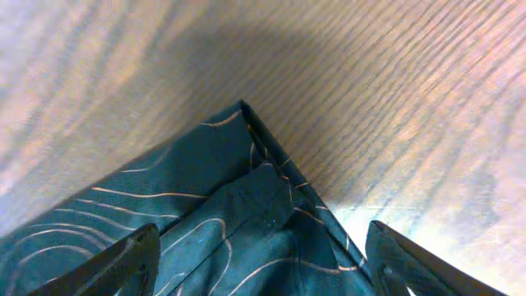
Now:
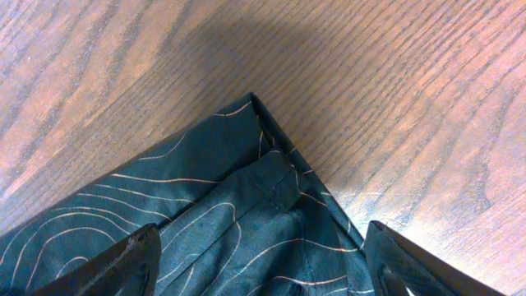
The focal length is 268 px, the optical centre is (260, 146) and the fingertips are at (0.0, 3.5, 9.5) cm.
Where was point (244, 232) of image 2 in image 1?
[235, 250]
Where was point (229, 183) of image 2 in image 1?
[218, 198]
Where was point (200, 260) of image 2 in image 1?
[189, 279]
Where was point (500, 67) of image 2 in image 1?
[507, 72]
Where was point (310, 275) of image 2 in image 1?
out of view
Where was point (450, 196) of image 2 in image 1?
[455, 210]
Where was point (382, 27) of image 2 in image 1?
[381, 29]
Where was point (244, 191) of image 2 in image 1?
[234, 206]
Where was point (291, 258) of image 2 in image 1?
[285, 279]
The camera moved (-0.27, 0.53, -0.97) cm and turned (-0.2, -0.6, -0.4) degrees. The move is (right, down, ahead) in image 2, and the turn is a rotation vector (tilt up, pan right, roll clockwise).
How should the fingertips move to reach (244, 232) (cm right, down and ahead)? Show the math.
Match in image 1: (235, 250)
Lens distortion: small
With the camera's turn undone = (235, 250) rotated by (0.2, 0.6, 0.4) degrees = (237, 249)
Disparity in y = 249 − 232 = 17 px
Pixels from centre = 249 − 146 = 103 px
Depth = (focal length × move down − pixels from centre × move ahead) ÷ disparity = (268 × 0.53 − 103 × (-0.97)) ÷ 17 = (142.04 − (-99.91)) ÷ 17 = 241.95 ÷ 17 = 14.2 cm
Right of the camera = (x − centre x) × depth ÷ focal length = (244 − 260) × 14.2 ÷ 268 = -0.8 cm
Down from the camera = (y − centre y) × depth ÷ focal length = (232 − 146) × 14.2 ÷ 268 = 4.6 cm
From the fingertips = (right, down, depth) − fingertips = (-0.8, 4.6, 14.2) − (0.0, 3.5, 9.5) = (-0.8, 1.1, 4.7) cm
Between the fingers? no
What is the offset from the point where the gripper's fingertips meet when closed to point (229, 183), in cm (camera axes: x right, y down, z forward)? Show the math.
Match in image 1: (218, 198)
Lens distortion: small
With the camera's turn undone = (218, 198) rotated by (0.2, 0.6, 0.4) degrees = (221, 197)
Disparity in y = 197 − 183 = 14 px
Pixels from centre = 197 − 146 = 51 px
Depth = (focal length × move down − pixels from centre × move ahead) ÷ disparity = (268 × 0.53 − 51 × (-0.97)) ÷ 14 = (142.04 − (-49.47)) ÷ 14 = 191.51 ÷ 14 = 13.7 cm
Right of the camera = (x − centre x) × depth ÷ focal length = (229 − 260) × 13.7 ÷ 268 = -1.6 cm
Down from the camera = (y − centre y) × depth ÷ focal length = (183 − 146) × 13.7 ÷ 268 = 1.9 cm
From the fingertips = (right, down, depth) − fingertips = (-1.6, 1.9, 13.7) − (0.0, 3.5, 9.5) = (-1.6, -1.6, 4.2) cm
Between the fingers? no
